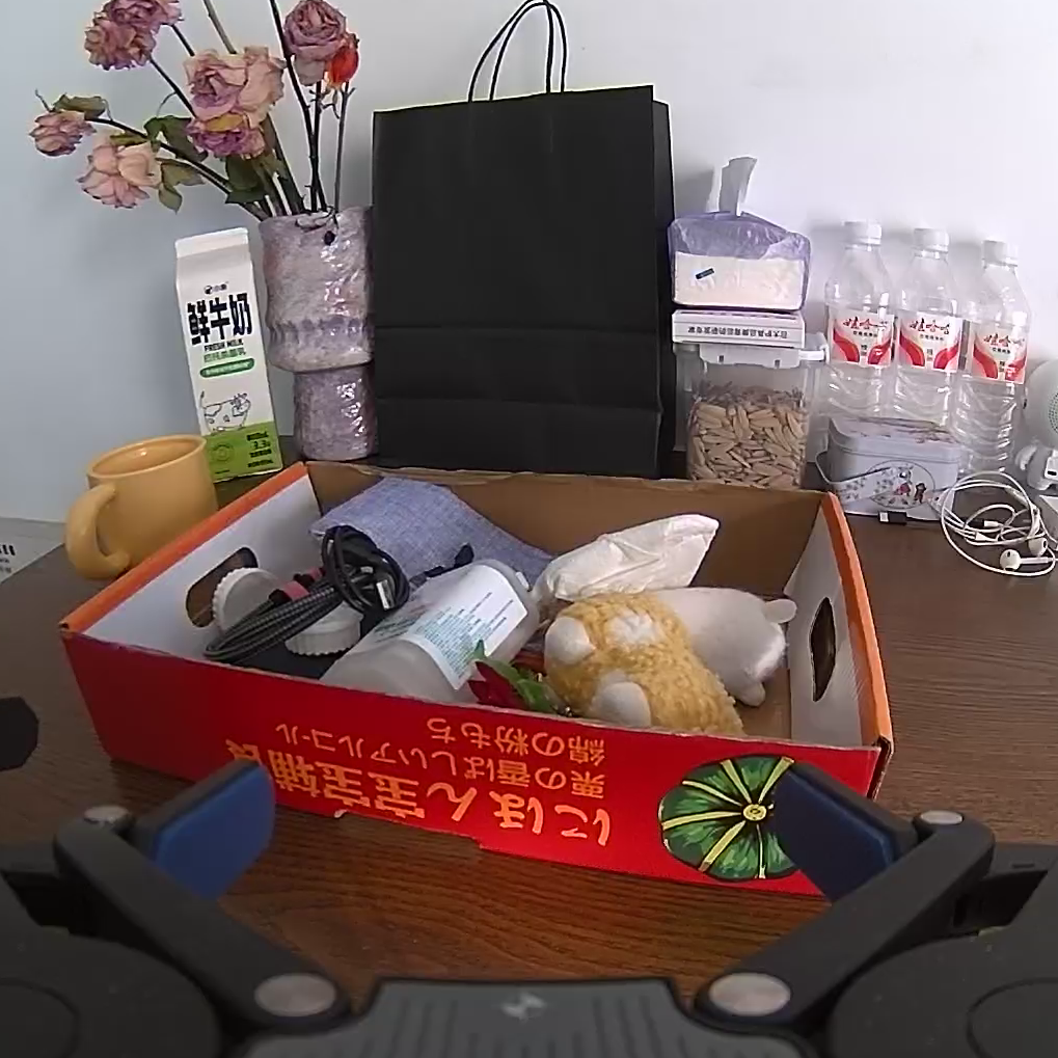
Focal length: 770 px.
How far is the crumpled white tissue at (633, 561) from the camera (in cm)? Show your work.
Real span ≈ 7.8 cm
Edge pixels: (536, 585), (710, 544)
Apparent span = √((710 − 536)² + (585 − 544)²) = 179 px
Distance from the camera = focal length × real span ÷ apparent span = 770 × 7.8 ÷ 179 = 33.6 cm
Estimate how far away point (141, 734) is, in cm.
30.5
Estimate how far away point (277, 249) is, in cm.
62.2
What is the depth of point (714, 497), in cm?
42.2
